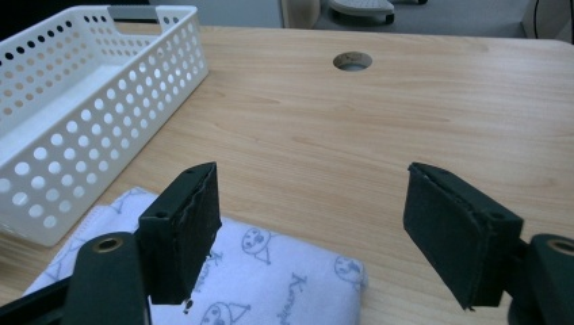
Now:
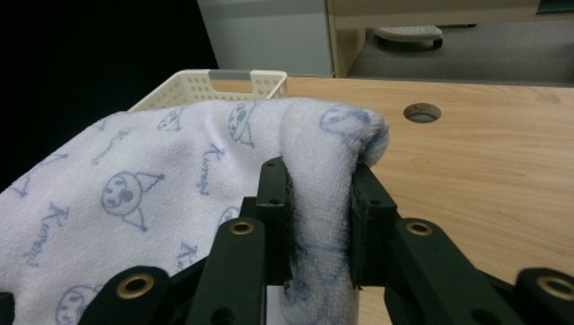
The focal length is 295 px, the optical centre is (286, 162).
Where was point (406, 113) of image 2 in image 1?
[337, 62]
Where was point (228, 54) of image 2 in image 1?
hidden
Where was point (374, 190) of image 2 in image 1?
on the gripper
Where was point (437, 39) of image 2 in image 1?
[390, 15]
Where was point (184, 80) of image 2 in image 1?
[80, 19]
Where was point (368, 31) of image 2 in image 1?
[323, 4]
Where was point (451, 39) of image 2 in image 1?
[403, 16]
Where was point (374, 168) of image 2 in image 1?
[293, 117]
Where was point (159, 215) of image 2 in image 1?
out of view
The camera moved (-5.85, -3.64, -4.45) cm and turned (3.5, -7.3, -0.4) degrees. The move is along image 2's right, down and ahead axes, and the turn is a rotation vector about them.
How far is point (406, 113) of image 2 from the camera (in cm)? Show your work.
Match in image 1: (337, 62)
Lens distortion: small
Corrected for the turn = (337, 62) rotated by (-3.5, 7.3, 0.4) degrees = (376, 79)
Disparity in y = 79 − 113 = -34 px
Pixels from centre = 79 − 162 = -83 px
Depth = (focal length × move down − pixels from centre × move ahead) / disparity = (295 × (-3.64) − (-83) × (-4.45)) / (-34) = (-1073.8 − 369.35) / (-34) = -1443.15 / (-34) = 42.4 cm
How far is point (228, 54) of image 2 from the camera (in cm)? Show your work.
Match in image 1: hidden, so can't triangulate
Depth ≈ 169.9 cm
